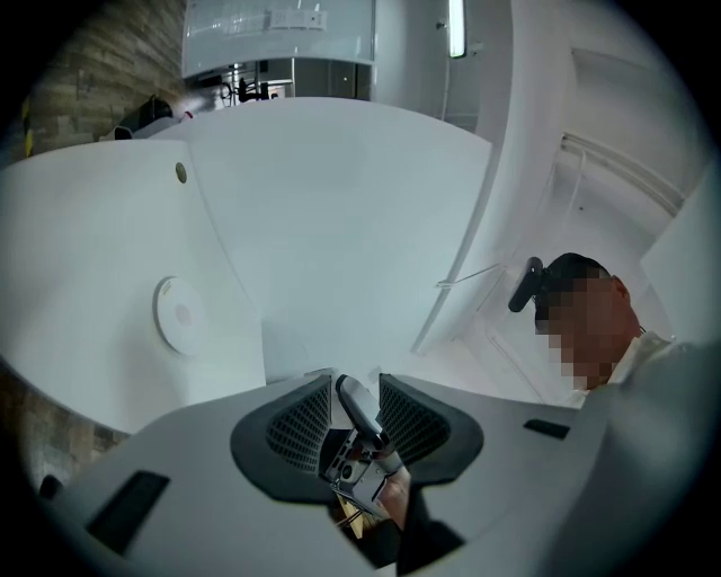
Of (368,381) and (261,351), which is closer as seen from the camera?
(261,351)

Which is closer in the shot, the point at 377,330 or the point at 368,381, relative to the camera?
the point at 377,330

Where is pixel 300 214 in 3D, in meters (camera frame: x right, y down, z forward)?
(-0.236, -0.290, 0.610)

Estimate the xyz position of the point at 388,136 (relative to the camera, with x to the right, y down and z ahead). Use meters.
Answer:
(0.107, -0.600, 0.533)

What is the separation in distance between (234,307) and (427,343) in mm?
2219

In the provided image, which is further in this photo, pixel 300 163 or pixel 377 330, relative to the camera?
pixel 377 330

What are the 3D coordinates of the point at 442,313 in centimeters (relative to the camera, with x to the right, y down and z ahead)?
(87.1, 26.7, 171.4)

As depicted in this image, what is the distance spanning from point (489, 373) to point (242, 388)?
3164 millimetres

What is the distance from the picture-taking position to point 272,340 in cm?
98.7

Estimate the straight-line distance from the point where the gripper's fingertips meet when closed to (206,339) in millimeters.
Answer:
456

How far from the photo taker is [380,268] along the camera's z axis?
3.240 feet

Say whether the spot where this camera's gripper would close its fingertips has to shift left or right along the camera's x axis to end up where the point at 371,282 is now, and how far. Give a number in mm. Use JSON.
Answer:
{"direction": "right", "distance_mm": 54}

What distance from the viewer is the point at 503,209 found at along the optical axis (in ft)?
3.49

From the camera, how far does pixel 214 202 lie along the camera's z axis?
1.429ft

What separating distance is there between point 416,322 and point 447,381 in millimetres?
1288

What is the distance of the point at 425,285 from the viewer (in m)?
1.33

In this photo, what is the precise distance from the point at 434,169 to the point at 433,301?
1191 millimetres

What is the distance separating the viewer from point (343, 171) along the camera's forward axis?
0.57 metres

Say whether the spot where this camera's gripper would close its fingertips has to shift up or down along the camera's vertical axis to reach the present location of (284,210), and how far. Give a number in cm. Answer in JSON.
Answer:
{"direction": "up", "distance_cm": 35.0}

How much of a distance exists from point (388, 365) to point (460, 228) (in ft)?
6.41

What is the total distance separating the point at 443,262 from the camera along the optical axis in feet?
4.03

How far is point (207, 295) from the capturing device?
1.264ft

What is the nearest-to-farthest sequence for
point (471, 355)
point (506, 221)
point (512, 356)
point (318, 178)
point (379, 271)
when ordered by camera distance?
point (318, 178) → point (379, 271) → point (506, 221) → point (512, 356) → point (471, 355)

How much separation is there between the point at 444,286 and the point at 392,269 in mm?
677

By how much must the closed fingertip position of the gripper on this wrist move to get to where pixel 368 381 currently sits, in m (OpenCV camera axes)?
(0.098, 1.187, 2.002)

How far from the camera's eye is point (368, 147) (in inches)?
21.20

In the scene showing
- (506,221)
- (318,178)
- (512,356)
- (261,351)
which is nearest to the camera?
(318,178)
